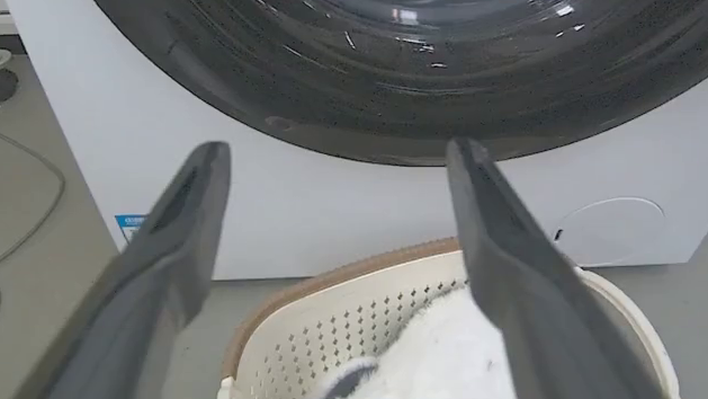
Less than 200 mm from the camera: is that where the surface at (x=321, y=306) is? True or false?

false

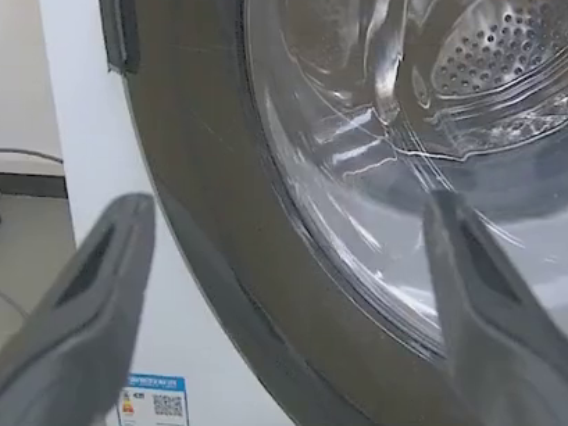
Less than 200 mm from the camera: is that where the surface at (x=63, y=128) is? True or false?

false

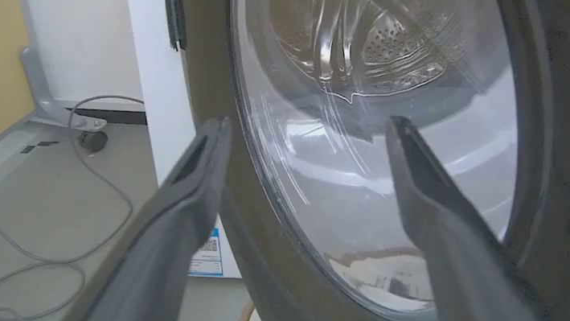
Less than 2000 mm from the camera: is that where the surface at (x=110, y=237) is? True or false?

true

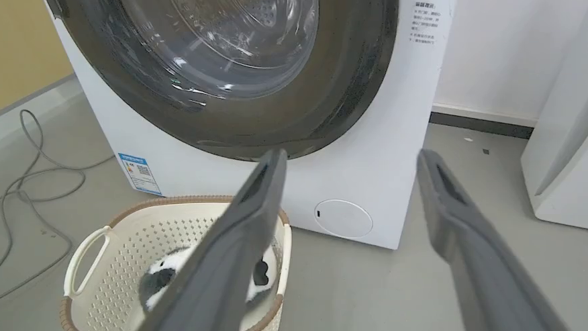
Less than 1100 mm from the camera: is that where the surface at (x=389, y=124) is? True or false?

true

